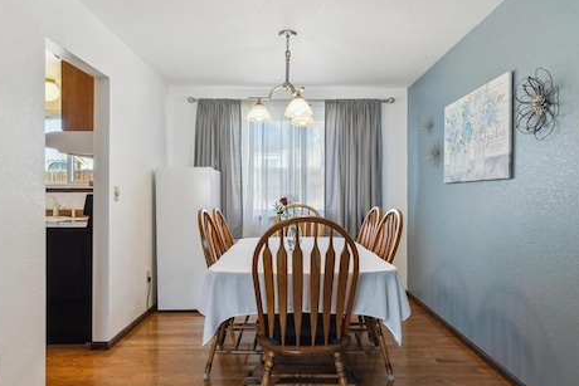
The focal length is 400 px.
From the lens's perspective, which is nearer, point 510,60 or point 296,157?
point 510,60

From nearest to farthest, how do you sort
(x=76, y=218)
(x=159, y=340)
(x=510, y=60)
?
1. (x=510, y=60)
2. (x=159, y=340)
3. (x=76, y=218)

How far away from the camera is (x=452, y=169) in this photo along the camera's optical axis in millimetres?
3198

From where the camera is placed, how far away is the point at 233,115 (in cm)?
443

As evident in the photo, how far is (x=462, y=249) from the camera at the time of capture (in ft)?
9.95

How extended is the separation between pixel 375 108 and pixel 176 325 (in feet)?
9.95

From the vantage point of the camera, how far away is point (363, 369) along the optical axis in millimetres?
2485

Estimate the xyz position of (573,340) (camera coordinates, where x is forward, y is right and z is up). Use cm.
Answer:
(182, 129, -67)

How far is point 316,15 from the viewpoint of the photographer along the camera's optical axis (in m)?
2.72

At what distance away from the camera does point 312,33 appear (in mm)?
3011

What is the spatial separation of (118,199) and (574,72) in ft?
9.71

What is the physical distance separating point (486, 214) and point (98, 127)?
9.13 feet

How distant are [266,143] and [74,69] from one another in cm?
197

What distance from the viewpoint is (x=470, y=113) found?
288 cm

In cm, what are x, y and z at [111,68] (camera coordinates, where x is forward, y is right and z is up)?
(296, -132, 92)

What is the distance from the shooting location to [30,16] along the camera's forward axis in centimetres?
203

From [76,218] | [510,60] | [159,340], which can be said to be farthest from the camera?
[76,218]

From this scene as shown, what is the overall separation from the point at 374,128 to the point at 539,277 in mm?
2654

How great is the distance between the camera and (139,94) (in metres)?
3.53

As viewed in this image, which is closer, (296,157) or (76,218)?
(76,218)

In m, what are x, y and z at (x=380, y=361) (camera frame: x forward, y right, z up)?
(2.60, 0.60, -1.11)

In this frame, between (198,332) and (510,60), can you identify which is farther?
(198,332)

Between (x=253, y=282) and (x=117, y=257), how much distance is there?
1.73 metres
